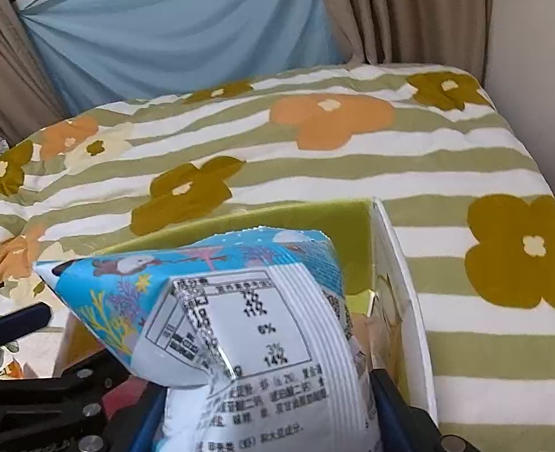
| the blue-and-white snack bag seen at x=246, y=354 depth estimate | 7.3 centimeters |
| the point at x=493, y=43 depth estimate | 89.4 centimeters |
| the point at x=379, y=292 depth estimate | 25.8 centimeters |
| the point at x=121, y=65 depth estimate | 122.6 centimeters |
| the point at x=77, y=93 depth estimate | 129.4 centimeters |
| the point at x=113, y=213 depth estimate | 78.8 centimeters |
